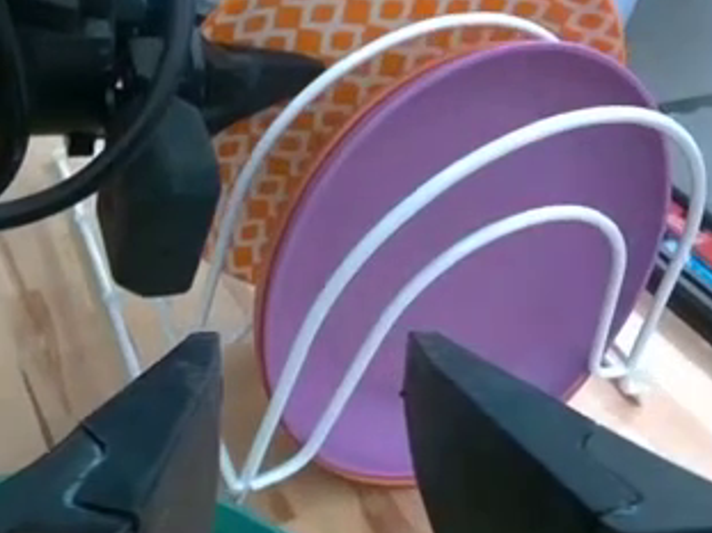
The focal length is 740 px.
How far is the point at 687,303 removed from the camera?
0.466 meters

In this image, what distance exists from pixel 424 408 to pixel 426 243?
0.626 ft

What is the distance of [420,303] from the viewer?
0.304 metres

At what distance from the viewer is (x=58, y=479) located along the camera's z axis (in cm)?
6.2

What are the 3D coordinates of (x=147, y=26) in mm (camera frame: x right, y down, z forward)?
(-75, -86, 257)

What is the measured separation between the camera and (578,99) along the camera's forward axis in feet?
0.929

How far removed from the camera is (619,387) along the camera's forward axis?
417mm

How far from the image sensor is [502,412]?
0.266ft

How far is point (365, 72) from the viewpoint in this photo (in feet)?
0.889

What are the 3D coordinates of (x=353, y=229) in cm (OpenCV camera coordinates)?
(-0.1, -1.3, 26.2)

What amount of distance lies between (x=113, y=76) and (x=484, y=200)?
0.143 m

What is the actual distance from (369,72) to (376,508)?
187mm

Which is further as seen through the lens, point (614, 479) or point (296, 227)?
point (296, 227)

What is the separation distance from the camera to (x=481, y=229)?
0.278m

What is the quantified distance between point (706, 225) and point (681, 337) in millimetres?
1020

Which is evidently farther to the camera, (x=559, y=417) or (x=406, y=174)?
(x=406, y=174)

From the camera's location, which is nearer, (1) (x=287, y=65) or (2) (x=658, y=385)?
(1) (x=287, y=65)
